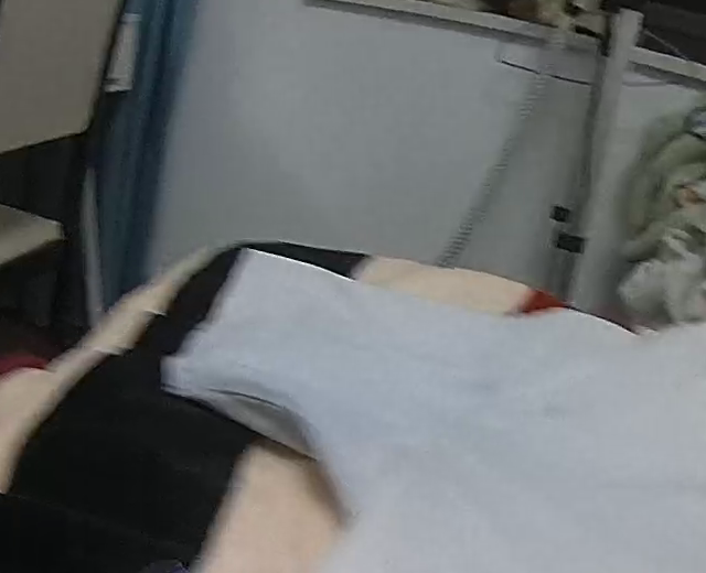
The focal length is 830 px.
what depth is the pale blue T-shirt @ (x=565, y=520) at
It's 35.5 cm away.

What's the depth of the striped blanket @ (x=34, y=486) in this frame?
Roughly 29.6 cm.

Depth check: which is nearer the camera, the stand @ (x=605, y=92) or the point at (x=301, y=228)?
The stand @ (x=605, y=92).

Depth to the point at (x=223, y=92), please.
175.5 cm or so.

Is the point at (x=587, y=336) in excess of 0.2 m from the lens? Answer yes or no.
Yes

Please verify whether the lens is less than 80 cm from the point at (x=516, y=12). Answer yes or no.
No

